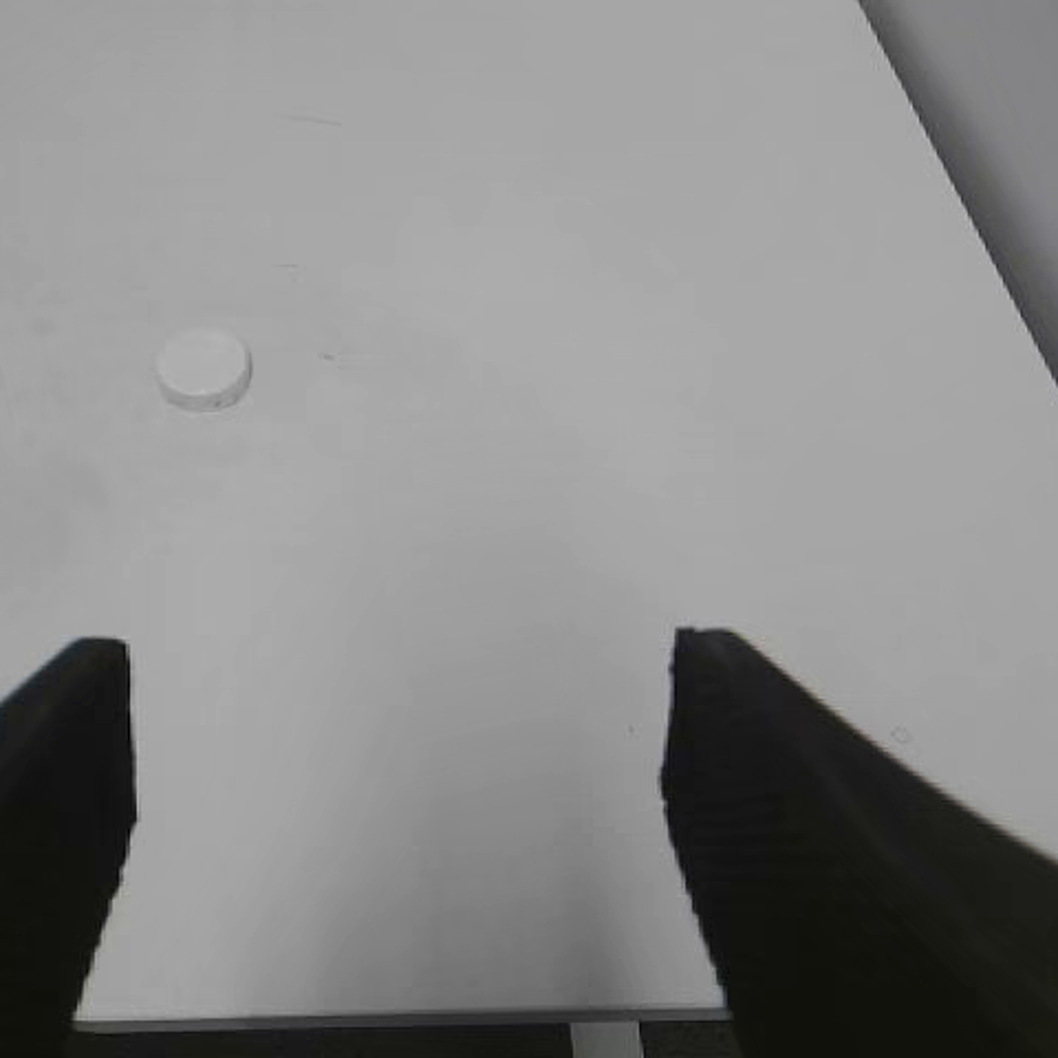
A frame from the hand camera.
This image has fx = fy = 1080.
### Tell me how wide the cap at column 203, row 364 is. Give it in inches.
1.6 in

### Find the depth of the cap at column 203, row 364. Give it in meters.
0.467 m

